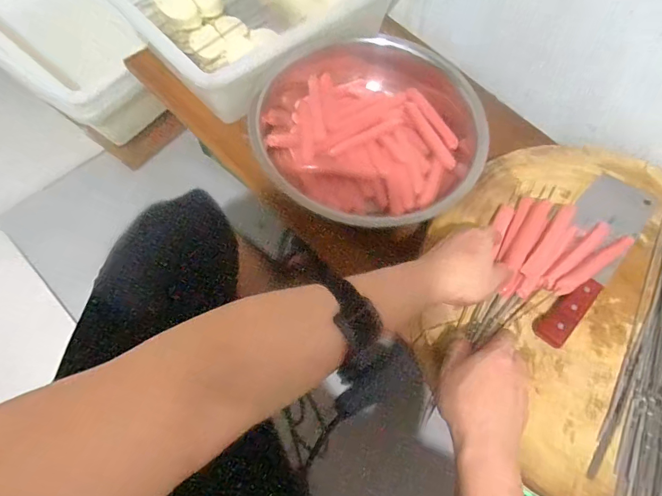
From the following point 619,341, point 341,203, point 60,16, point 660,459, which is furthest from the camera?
point 60,16

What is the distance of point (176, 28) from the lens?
64.2cm

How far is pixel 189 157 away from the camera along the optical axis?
1.024m

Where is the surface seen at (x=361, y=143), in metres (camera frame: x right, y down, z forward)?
(0.046, -0.156, 0.609)

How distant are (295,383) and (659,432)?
390mm

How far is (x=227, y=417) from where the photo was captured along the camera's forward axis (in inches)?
10.62

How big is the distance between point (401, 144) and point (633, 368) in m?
0.409

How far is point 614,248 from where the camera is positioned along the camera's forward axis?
1.564 ft

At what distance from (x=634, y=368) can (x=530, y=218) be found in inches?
7.98

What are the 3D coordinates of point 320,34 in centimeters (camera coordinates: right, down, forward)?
(-1.3, -29.8, 57.7)

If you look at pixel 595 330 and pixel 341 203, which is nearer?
pixel 595 330

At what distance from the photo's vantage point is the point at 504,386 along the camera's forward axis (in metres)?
0.346

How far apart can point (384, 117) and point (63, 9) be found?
623mm

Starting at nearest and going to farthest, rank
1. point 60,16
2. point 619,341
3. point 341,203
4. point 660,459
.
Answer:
point 660,459
point 619,341
point 341,203
point 60,16

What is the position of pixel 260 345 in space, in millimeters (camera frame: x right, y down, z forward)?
(-48, 68, 285)

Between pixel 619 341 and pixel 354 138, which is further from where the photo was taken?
pixel 354 138

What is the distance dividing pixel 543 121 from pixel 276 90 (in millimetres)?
413

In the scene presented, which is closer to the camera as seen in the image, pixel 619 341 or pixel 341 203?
pixel 619 341

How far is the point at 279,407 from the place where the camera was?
0.996 ft

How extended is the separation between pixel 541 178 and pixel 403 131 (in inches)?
8.09

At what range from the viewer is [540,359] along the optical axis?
1.461 feet

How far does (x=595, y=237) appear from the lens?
0.482 meters

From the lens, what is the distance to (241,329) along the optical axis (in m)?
0.275
